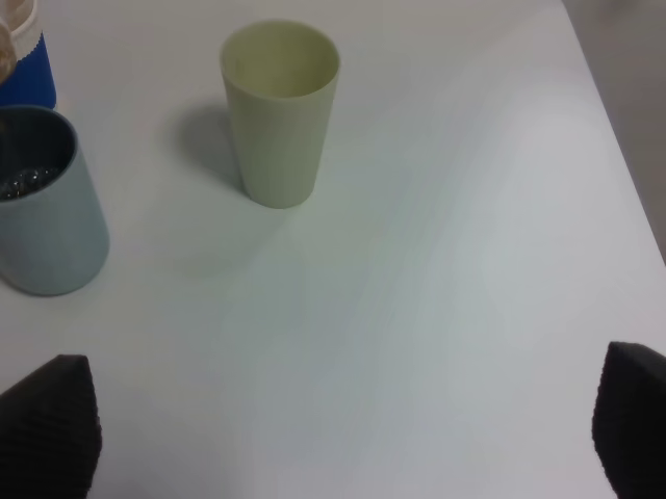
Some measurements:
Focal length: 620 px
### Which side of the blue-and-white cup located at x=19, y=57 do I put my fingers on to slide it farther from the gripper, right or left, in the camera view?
Right.

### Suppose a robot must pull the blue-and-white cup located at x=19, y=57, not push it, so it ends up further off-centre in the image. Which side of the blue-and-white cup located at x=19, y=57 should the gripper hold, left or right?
Left.

